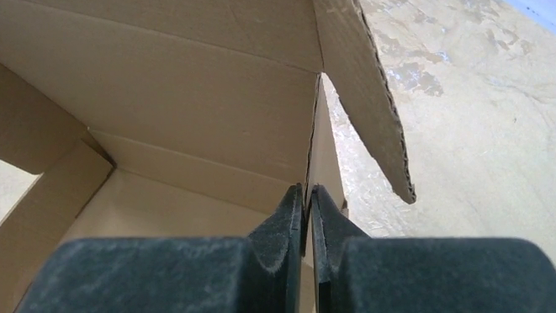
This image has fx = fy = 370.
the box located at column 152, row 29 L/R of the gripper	left
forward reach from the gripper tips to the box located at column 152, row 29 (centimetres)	4.2
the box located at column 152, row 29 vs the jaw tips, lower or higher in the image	higher
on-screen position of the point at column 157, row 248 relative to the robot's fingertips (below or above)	below
